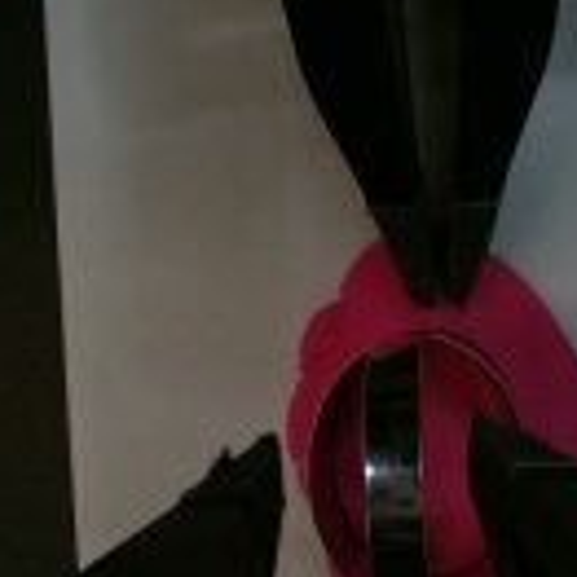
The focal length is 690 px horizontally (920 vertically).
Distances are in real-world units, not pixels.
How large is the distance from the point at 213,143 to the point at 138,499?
0.292 ft

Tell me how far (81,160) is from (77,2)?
1.47 inches

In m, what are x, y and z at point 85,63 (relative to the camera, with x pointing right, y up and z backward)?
(-0.064, 0.053, -0.231)

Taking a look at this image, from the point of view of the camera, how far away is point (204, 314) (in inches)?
8.63

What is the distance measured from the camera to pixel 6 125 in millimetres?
239

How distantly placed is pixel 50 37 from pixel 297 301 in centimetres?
10.4

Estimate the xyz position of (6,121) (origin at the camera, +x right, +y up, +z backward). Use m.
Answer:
(-0.092, 0.041, -0.239)

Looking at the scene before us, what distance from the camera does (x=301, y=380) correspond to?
206mm

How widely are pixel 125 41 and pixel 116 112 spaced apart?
17 mm

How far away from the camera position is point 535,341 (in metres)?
0.175

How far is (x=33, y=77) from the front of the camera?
23.6 cm

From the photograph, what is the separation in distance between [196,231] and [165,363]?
0.033 m

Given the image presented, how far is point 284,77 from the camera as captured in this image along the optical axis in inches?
8.38

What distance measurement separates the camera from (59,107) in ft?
0.766

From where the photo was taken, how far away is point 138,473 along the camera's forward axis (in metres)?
0.225

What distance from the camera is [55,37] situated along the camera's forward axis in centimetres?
23.4

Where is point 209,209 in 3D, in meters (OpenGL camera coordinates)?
(-0.024, 0.018, -0.219)

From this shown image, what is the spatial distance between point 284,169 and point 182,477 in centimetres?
8.0
